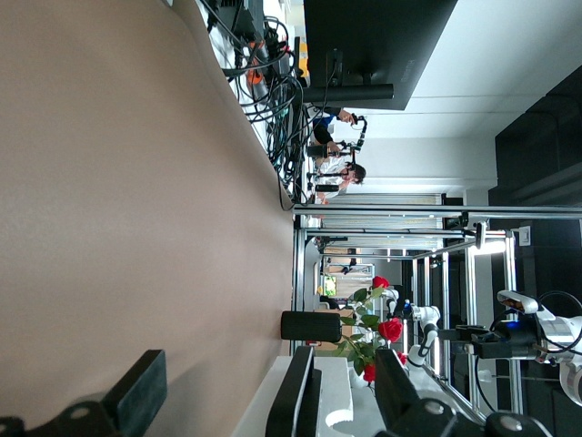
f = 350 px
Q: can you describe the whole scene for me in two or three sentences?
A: the view is turned on its side, with a big plain tan surface filling the left and black gripper parts along the bottom. red roses with green leaves sit near white and black robot arms and a shiny metal frame. toward the top there's a dark monitor, a mess of black cables and people in the background.
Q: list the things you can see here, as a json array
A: ["red roses", "green leaves", "robot arms", "metal frame", "dark monitor", "tangled cables", "people", "black gripper parts"]
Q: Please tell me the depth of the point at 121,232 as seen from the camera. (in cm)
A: About 28.8 cm.
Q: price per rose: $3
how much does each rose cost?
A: $3 each
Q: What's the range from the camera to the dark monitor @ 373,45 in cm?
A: About 84.5 cm.
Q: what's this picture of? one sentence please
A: it's a sideways view of a robotics workspace with robot arms, a metal frame, red roses and a couple of people in the background.
